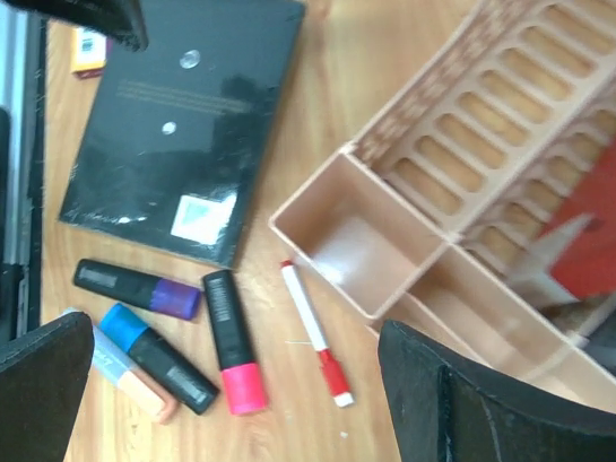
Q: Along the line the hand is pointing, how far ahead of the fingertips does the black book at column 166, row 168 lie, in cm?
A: ~22.0 cm.
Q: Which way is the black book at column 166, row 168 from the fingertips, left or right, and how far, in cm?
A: 6.2 cm left.
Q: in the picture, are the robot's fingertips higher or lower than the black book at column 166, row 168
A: Lower.
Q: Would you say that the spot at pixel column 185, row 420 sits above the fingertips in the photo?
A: No.
